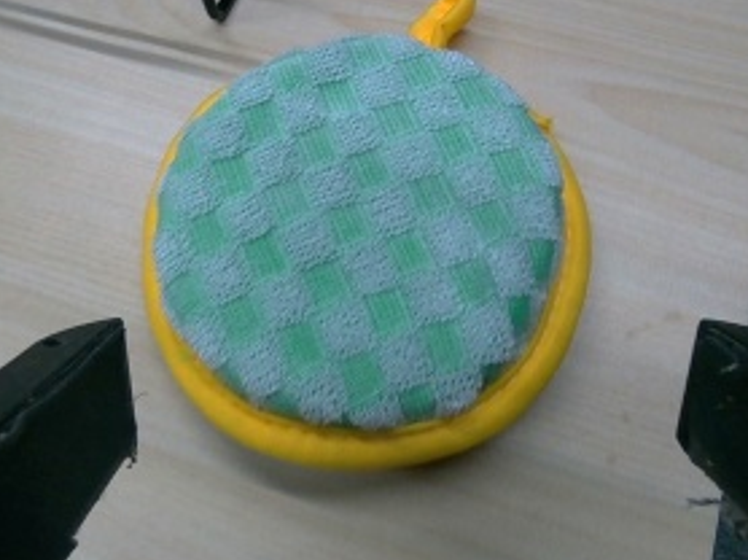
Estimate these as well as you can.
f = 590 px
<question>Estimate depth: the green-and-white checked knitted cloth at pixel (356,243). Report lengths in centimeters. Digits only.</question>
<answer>14.0</answer>
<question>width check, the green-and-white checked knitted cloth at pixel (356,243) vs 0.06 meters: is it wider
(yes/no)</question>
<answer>Yes</answer>
